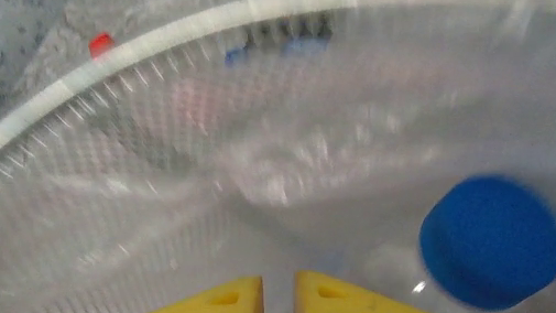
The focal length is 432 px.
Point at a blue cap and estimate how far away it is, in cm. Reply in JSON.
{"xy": [491, 243], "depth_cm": 10.2}
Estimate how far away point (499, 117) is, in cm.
9.0
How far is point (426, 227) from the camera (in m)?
0.115
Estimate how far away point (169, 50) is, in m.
0.099
